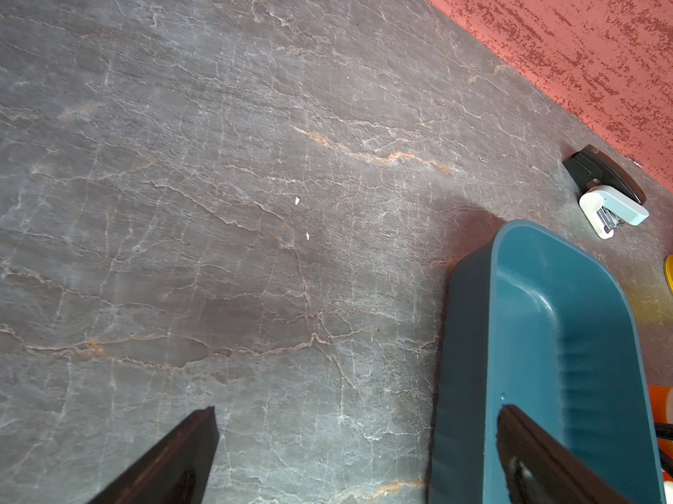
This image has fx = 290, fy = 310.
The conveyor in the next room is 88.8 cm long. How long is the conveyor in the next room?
The conveyor is 88.8 cm long.
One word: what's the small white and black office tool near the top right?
Stapler
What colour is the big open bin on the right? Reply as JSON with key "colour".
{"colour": "blue"}
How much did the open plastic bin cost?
I can't tell what the bin cost from a photo.
Is the separation between the box seen at (541, 341) and the tool tip below 0.6 m?
Yes
